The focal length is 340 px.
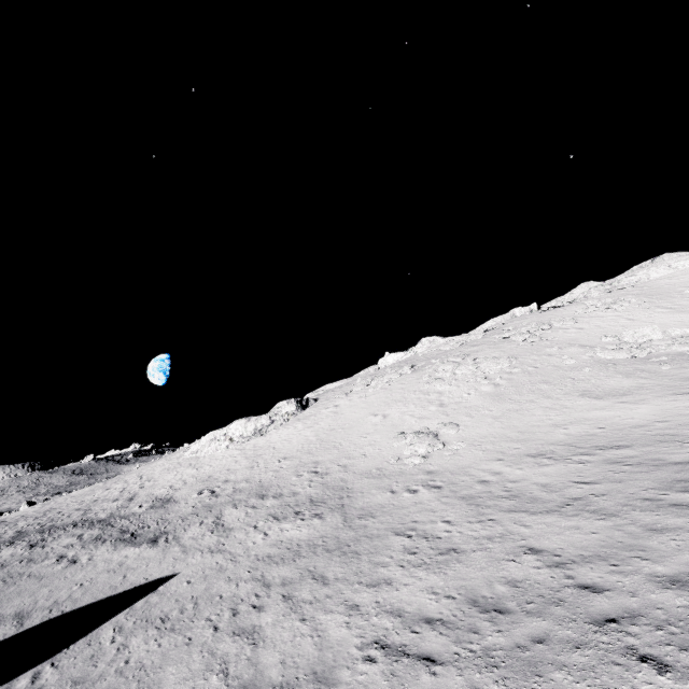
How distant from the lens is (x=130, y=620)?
38.0ft

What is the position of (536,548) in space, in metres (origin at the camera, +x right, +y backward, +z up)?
(5.57, -9.98, -5.91)

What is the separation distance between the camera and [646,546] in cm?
880

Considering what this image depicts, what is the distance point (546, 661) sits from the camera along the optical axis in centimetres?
651

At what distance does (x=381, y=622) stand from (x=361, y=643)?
0.74 meters

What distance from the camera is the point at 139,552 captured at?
16828mm

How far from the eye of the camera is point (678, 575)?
760cm

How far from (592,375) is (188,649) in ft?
87.6

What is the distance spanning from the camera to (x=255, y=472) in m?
25.9

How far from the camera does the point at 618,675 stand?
5875 mm

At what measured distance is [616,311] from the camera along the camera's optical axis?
37.5 m

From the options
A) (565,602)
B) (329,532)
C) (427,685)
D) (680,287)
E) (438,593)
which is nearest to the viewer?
(427,685)

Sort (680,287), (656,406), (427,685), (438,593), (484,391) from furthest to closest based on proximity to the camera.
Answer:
(680,287) > (484,391) > (656,406) > (438,593) > (427,685)

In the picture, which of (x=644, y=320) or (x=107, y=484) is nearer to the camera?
(x=644, y=320)

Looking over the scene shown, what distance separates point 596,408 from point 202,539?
2233cm

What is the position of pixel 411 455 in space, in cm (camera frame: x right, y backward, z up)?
(406, -2080, -673)

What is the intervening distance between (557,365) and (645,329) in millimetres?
8369

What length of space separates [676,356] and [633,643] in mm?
24781

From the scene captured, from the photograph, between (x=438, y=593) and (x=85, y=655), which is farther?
(x=85, y=655)

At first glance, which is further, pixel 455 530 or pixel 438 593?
pixel 455 530

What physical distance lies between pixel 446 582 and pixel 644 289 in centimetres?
5019

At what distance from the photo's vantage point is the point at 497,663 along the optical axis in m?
6.76

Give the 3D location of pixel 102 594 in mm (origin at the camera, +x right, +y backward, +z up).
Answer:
(-9570, -13641, -9911)
